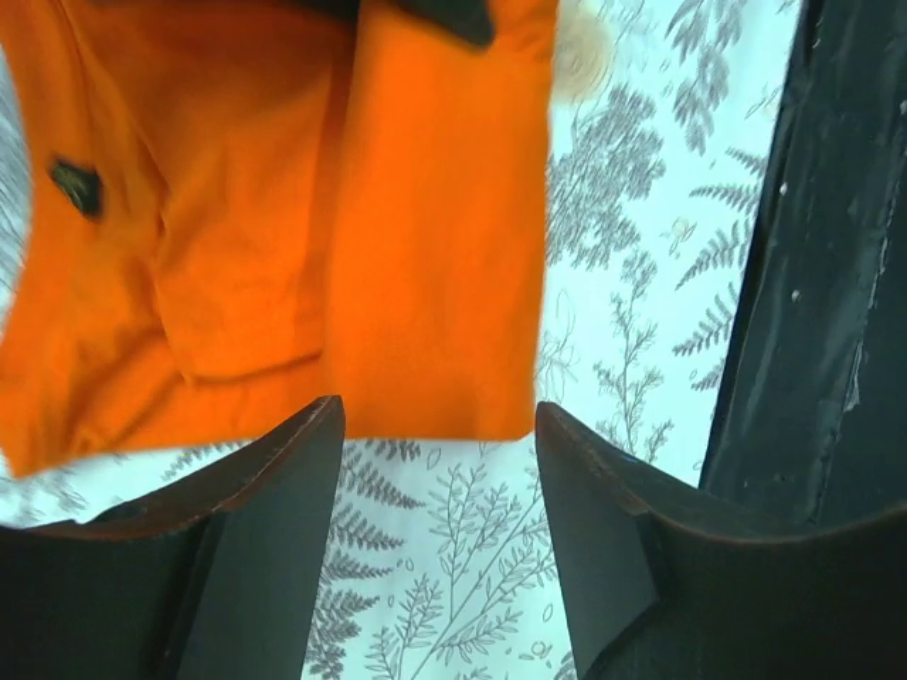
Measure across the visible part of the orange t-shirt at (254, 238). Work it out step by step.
True span ≈ 18.2 cm
Opposite edges: (30, 238), (543, 238)
Span in pixels = 543 - 30 = 513 px
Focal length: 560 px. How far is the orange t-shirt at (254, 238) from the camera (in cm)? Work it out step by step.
Distance = focal length * true span / span in pixels = 560 * 18.2 / 513 = 19.9 cm
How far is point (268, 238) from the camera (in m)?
0.204
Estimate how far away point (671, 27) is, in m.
0.245
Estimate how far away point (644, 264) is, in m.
0.248
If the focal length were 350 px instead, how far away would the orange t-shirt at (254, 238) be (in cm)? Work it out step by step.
Distance = focal length * true span / span in pixels = 350 * 18.2 / 513 = 12.4 cm
